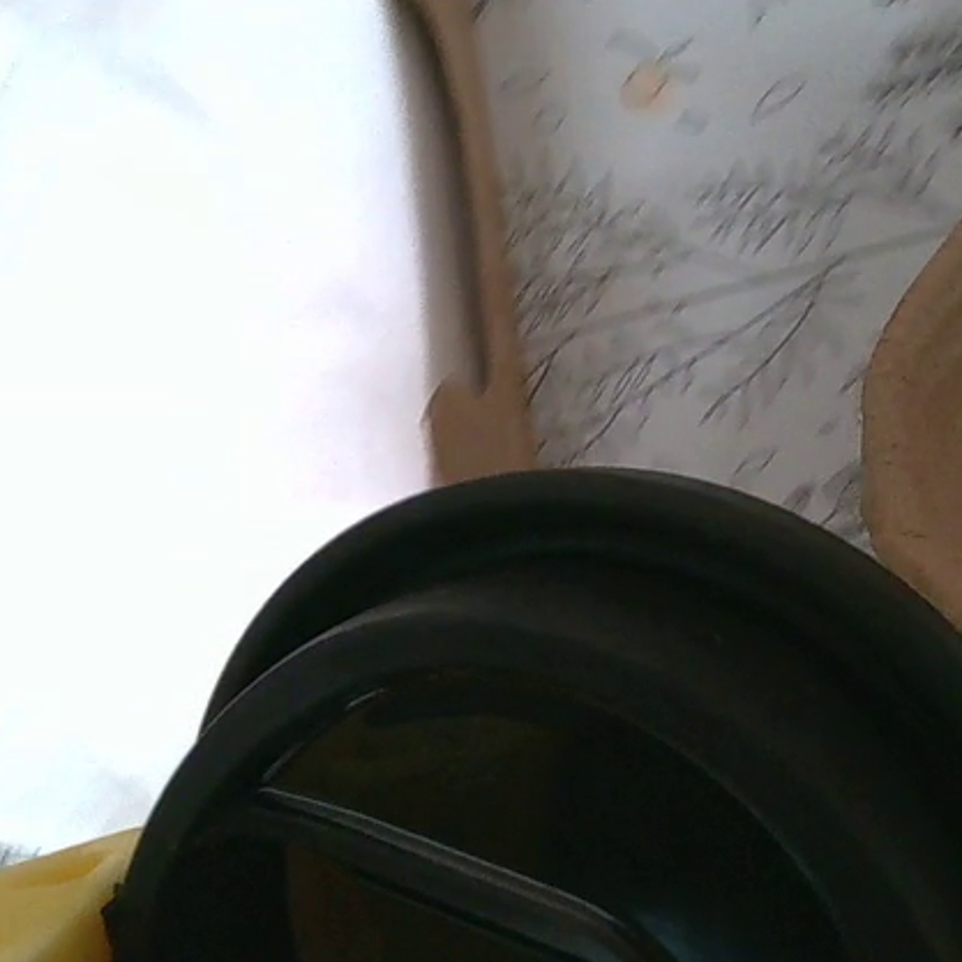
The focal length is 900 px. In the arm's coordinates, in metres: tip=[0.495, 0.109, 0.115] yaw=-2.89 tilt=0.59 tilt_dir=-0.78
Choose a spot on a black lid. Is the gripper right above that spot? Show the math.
Black lid: pixel (589, 771)
Spot straight below the gripper: (594, 866)
Offset right in the picture ≈ 0.008 m
Offset up in the picture ≈ 0.015 m
Picture right, in the arm's axes = (cos(yaw), sin(yaw)) = (cos(-2.89), sin(-2.89)) = (-0.969, -0.249)
Picture up, in the arm's axes = (-sin(yaw), cos(yaw)) = (0.249, -0.969)
Move = offset right × picture right + offset up × picture up = 0.008 × (-0.969, -0.249) + 0.015 × (0.249, -0.969) = (-0.004, -0.017) m
Target = tip + move = (0.495, 0.109) + (-0.004, -0.017) = (0.491, 0.092) m
Distance to move = √((-0.004)² + (-0.017)²) = 0.017 m
Lined up (within 0.02 m)? 0.017 < 0.02, so yes
